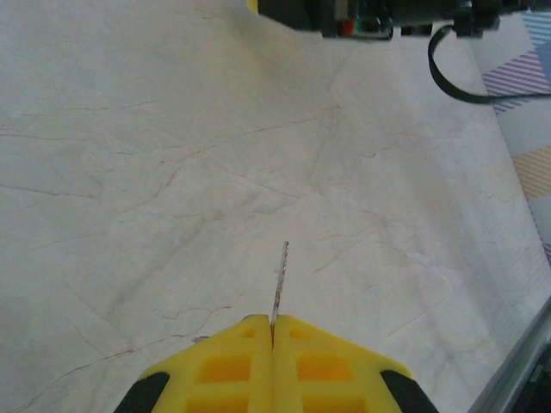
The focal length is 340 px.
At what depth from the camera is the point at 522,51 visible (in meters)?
0.627

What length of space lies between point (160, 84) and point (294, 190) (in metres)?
0.104

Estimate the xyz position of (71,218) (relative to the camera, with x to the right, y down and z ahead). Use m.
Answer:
(-0.083, 0.005, 0.140)

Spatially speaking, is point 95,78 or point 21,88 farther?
point 95,78

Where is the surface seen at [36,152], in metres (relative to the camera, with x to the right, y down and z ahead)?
(-0.096, -0.023, 0.138)

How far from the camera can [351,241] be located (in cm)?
25.1

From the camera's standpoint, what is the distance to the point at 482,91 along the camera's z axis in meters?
0.591

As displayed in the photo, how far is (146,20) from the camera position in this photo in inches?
7.41

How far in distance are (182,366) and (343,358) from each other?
33mm

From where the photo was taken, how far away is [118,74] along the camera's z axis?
0.169 meters

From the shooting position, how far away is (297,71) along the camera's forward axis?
263mm

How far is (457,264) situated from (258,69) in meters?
0.282

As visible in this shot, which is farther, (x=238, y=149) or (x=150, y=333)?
(x=238, y=149)

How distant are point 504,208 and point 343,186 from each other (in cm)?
37.3

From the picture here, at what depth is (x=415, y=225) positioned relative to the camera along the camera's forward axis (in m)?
0.316

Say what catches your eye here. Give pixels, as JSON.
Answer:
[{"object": "black cable", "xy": [440, 78]}, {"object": "key", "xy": [280, 277]}]

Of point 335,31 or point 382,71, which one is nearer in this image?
point 335,31

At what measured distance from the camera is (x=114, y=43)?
17.2 centimetres
